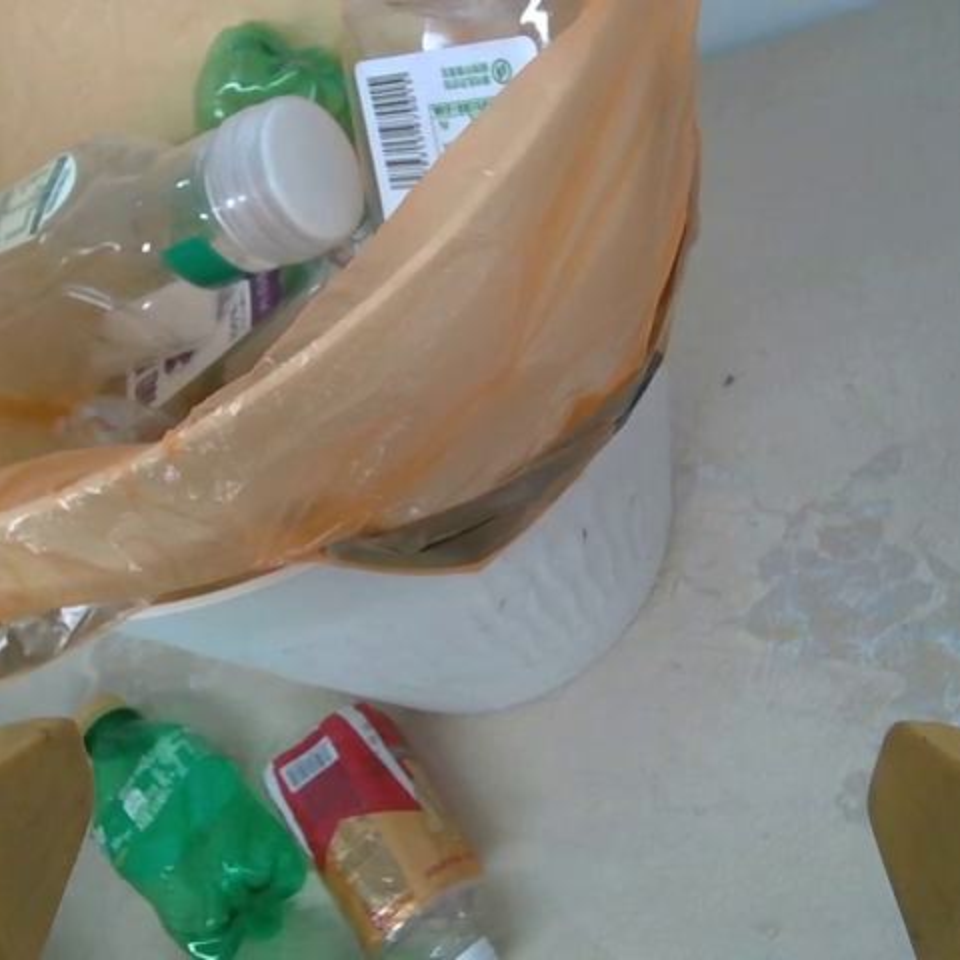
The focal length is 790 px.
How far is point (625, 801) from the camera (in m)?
0.35
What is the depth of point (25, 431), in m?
0.29
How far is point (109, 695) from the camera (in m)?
0.45
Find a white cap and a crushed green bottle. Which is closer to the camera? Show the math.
White cap: pixel (281, 165), depth ≈ 20.0 cm
Crushed green bottle: pixel (253, 69), depth ≈ 28.8 cm
Depths: 20.0 < 28.8
Closer to the camera: white cap
